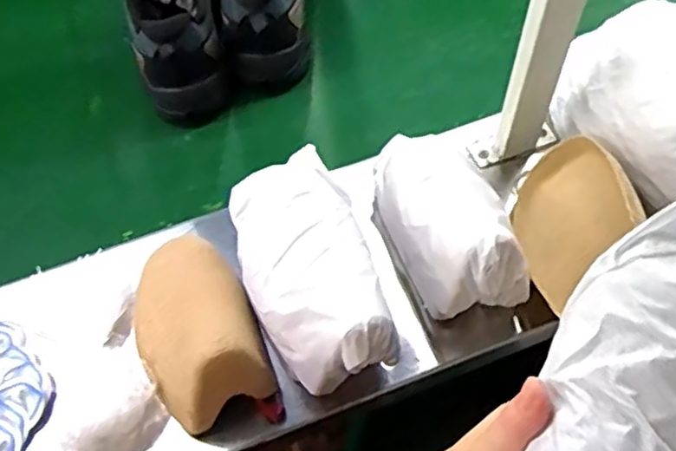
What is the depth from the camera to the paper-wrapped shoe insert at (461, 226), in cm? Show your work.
Edge pixels: (397, 134), (467, 309)
True span across the line of sight ≈ 16.6 cm
Span in the image = √((467 - 397)² + (309 - 134)²) = 188 px
Focal length ≈ 670 px
Depth = focal length × true span / span in the image = 670 × 16.6 / 188 = 59.2 cm
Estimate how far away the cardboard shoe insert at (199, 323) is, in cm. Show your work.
Edge pixels: (201, 237), (266, 419)
True span across the line of sight ≈ 16.2 cm
Span in the image = √((266 - 201)² + (419 - 237)²) = 193 px
Depth = focal length × true span / span in the image = 670 × 16.2 / 193 = 56.2 cm
